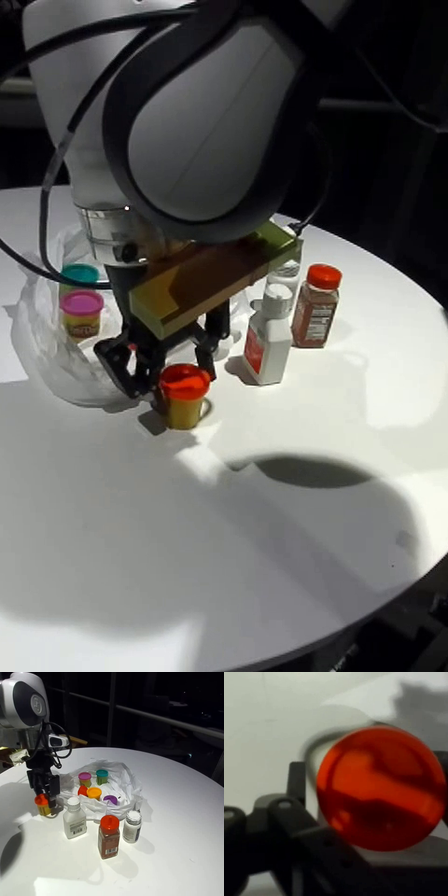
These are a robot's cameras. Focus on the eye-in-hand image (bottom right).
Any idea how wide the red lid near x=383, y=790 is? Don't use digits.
five centimetres

